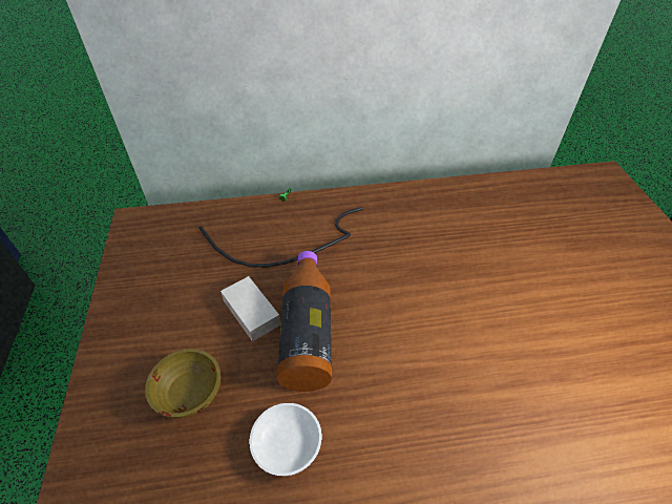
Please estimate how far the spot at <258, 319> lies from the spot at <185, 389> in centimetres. 13.3 cm
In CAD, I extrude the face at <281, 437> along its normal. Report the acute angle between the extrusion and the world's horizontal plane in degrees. 90°
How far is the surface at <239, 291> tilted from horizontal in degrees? 0°
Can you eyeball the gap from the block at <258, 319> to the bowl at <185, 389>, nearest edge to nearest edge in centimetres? 6.1 cm
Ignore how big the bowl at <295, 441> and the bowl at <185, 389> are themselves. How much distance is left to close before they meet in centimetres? 6.3 cm
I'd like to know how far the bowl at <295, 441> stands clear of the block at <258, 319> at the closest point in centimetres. 11.5 cm
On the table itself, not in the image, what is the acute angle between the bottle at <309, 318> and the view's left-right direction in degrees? 89°
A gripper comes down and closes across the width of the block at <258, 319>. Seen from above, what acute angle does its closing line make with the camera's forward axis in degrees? 53°
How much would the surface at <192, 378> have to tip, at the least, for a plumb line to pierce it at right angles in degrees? 1°
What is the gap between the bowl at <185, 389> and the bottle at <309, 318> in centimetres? 7.4 cm
